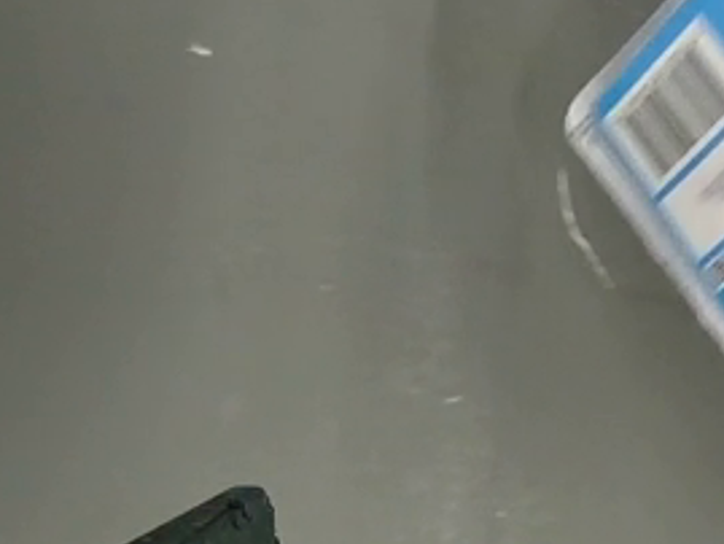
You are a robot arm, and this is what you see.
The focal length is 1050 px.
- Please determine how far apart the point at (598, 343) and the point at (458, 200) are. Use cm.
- 6.4 cm.
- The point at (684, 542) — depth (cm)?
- 34.0 cm.
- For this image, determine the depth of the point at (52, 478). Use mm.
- 294 mm.
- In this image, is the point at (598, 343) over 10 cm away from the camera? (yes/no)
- Yes.
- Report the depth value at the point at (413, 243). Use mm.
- 314 mm.
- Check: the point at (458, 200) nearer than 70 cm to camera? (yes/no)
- Yes.
